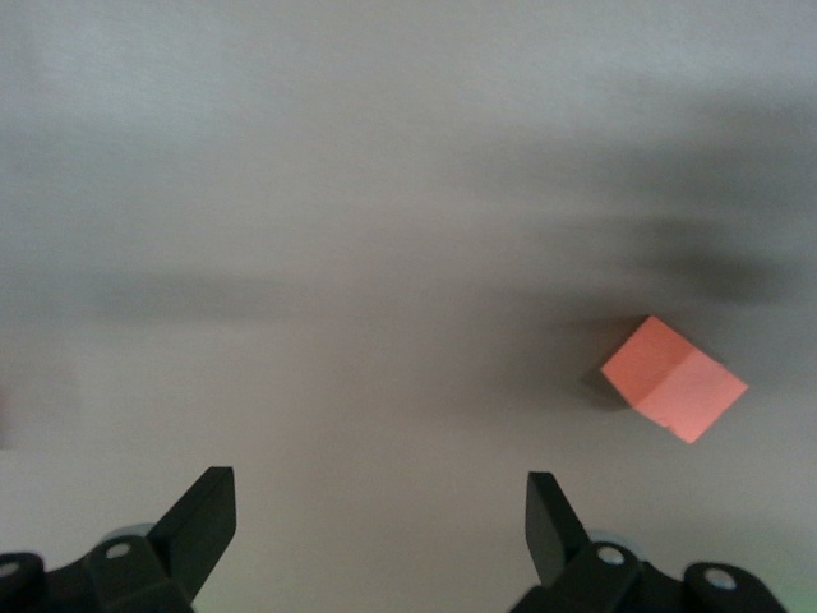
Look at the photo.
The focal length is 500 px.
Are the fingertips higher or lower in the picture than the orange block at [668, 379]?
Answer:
lower
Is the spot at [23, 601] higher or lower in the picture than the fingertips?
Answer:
lower
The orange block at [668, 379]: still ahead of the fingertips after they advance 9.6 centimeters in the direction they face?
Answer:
yes
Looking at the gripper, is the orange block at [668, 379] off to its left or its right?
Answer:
right
